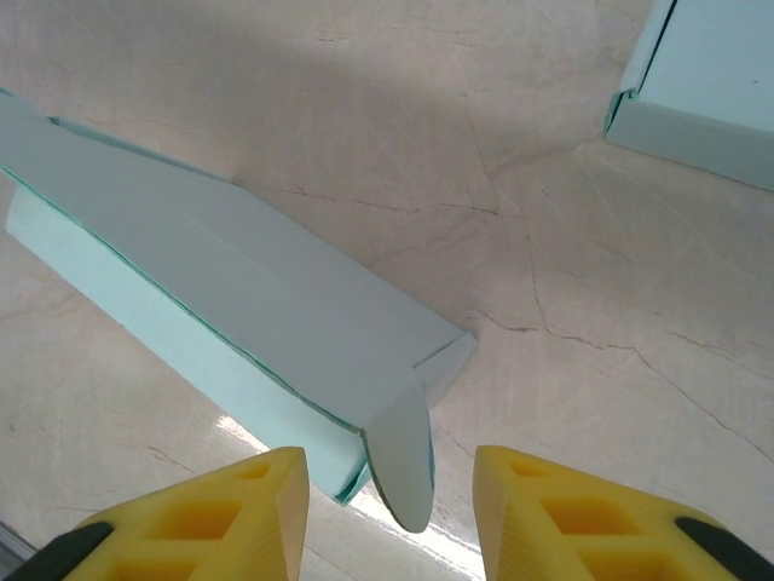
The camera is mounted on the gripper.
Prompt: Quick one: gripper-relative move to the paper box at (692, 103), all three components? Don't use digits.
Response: right: ten centimetres; up: six centimetres; forward: ten centimetres

